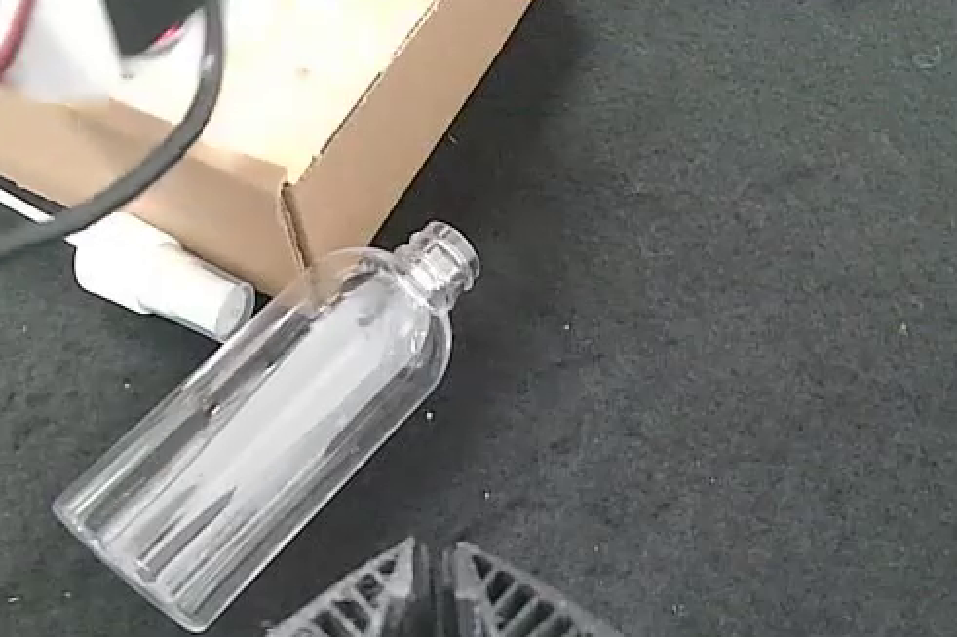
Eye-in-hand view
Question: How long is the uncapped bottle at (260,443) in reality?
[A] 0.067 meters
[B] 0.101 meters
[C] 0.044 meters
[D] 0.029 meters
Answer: [B]

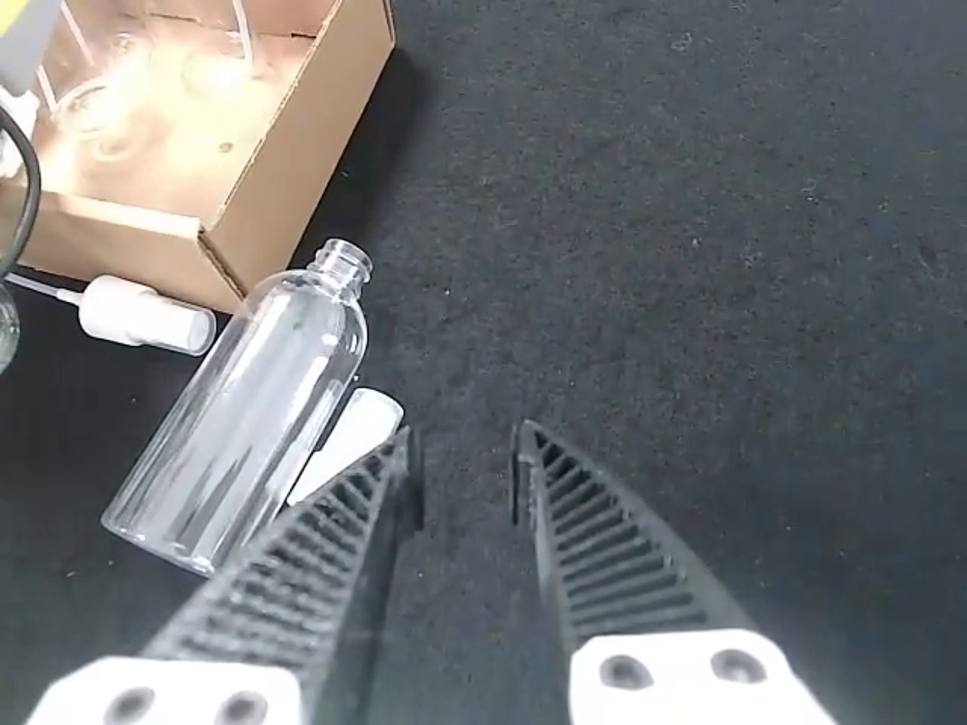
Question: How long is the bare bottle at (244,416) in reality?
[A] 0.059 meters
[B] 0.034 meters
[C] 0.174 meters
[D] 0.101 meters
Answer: [D]

